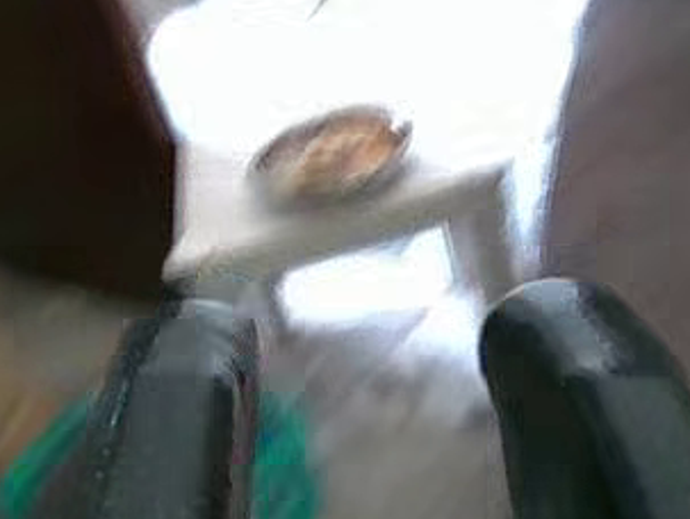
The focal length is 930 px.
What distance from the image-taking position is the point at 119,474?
0.063 meters

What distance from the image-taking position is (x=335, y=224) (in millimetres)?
899

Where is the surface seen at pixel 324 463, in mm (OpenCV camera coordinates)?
(-24, 243, 1091)

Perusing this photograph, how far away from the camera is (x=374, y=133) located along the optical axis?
39.21 inches

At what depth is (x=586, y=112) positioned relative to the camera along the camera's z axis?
0.574 metres

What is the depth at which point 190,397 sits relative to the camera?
0.234 ft

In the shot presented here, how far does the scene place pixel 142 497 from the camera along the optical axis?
0.202ft

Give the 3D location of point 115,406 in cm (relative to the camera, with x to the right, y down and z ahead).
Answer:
(-1.8, 1.2, 7.1)

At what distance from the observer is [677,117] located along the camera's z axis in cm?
51.0

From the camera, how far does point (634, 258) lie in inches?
15.78

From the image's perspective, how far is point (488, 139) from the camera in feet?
3.162

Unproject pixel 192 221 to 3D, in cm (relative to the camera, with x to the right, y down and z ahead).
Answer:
(-16.1, -3.9, 97.7)
